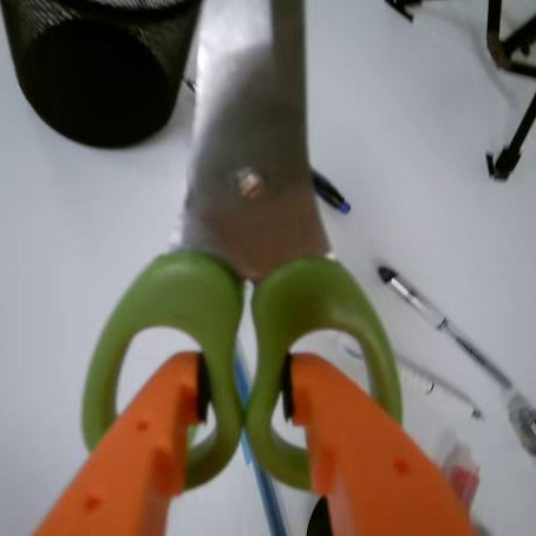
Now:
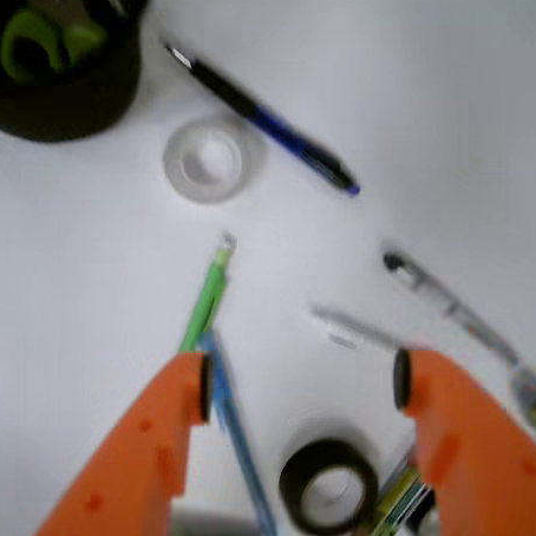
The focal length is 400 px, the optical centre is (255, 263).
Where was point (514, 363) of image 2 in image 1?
[507, 386]
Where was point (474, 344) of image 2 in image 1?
[472, 365]
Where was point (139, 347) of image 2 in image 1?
[166, 355]
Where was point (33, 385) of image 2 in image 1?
[53, 394]
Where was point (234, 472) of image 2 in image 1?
[265, 510]
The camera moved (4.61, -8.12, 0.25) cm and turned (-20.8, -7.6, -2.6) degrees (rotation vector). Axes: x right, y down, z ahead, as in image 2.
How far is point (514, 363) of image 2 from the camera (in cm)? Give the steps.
In image 1: (507, 386)
Lens distortion: small
Without the rotation = (507, 386) rotated by (20.8, 7.6, 2.6) degrees = (570, 254)
Shift in y = 254 - 363 = -109 px
Pixels from centre = 254 - 263 = -9 px
Depth = (focal length × move down - pixels from centre × move ahead) / shift = (400 × (-8.12) - (-9) × 0.25) / (-109) = (-3248 - (-2.25)) / (-109) = -3245.75 / (-109) = 29.8 cm
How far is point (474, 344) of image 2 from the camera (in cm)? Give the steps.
In image 1: (472, 365)
Lens distortion: small
Without the rotation = (472, 365) rotated by (20.8, 7.6, 2.6) degrees = (536, 231)
Shift in y = 231 - 344 = -113 px
Pixels from centre = 231 - 263 = -32 px
Depth = (focal length × move down - pixels from centre × move ahead) / shift = (400 × (-8.12) - (-32) × 0.25) / (-113) = (-3248 - (-8)) / (-113) = -3240 / (-113) = 28.7 cm
